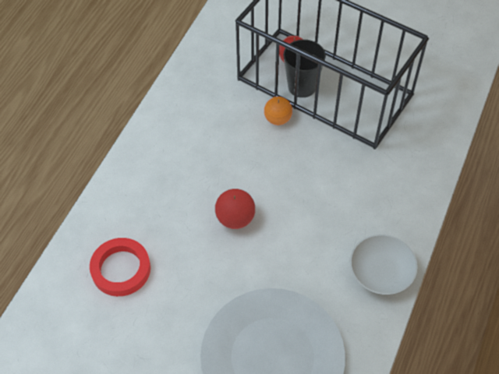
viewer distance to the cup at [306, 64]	169 centimeters
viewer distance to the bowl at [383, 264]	147 centimeters
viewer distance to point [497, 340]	197 centimeters
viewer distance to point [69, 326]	141 centimeters
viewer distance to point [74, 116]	270 centimeters
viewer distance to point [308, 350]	138 centimeters
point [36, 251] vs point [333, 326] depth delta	103 centimeters
